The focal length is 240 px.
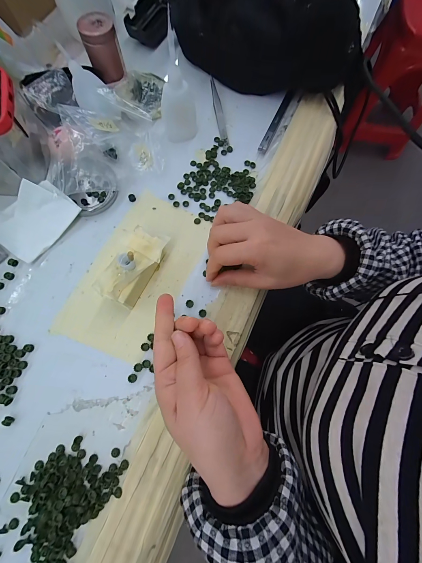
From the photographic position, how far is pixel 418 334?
17.5 centimetres

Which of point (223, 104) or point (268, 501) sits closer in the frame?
point (268, 501)

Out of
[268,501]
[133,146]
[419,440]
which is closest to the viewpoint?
[419,440]

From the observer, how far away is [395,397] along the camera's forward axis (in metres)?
0.16

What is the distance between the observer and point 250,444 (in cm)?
17.2

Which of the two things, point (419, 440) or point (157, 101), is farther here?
point (157, 101)

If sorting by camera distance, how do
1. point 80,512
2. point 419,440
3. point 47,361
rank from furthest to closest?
point 47,361 > point 80,512 > point 419,440

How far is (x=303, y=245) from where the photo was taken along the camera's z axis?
24.5 centimetres

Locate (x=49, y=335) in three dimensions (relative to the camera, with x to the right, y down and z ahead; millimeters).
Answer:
(-177, 59, 263)

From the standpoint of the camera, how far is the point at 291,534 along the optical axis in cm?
14.9

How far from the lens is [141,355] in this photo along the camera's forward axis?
258 mm

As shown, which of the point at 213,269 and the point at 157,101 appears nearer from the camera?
the point at 213,269

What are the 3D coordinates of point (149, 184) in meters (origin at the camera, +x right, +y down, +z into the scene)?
(-0.080, -0.125, 0.314)

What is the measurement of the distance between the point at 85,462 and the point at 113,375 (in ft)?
0.27

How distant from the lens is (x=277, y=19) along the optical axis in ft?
0.97

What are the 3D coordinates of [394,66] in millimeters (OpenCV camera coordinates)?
(704, -826, 946)

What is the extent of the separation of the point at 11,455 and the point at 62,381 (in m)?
0.08

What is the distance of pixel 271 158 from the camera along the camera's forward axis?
33.3 centimetres

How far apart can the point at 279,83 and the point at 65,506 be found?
55.8 centimetres

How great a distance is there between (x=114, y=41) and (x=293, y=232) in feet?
1.13

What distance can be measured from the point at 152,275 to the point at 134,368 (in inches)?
4.15

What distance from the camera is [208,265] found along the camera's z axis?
25.3 cm

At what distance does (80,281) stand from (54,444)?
0.17 metres
